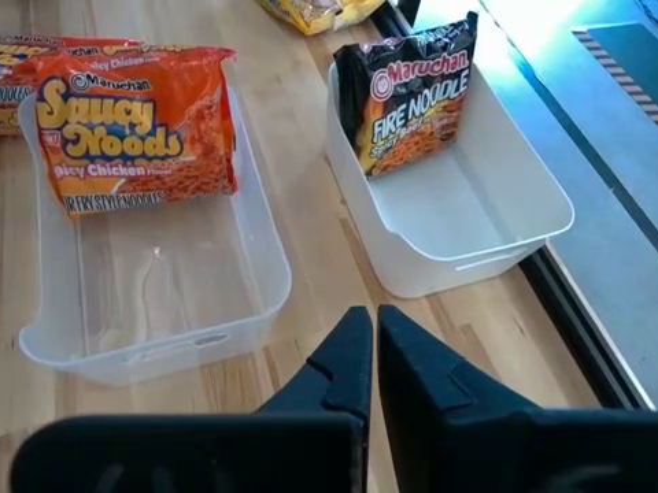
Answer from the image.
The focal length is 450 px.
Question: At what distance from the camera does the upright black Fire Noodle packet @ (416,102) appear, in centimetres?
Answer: 35.9 cm

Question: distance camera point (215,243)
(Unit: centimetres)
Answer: 35.1 cm

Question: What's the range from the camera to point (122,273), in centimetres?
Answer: 32.6 cm

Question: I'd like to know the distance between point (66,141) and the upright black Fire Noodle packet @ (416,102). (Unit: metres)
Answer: 0.256 m

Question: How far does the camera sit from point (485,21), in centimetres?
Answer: 221.2 cm

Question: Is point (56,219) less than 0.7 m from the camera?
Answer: Yes

